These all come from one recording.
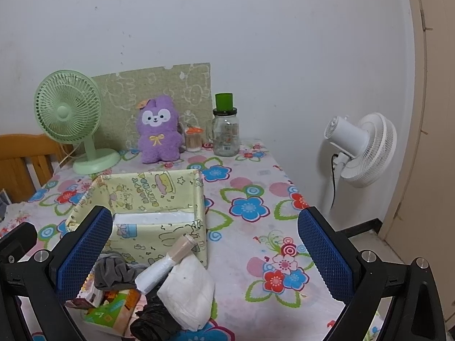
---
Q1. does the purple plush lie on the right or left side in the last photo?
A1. Left.

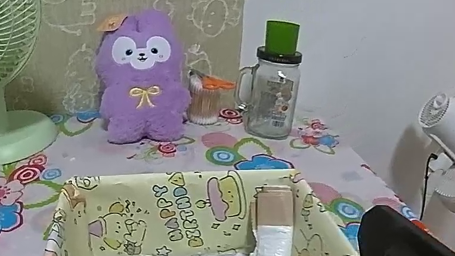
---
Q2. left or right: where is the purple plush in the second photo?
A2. Left.

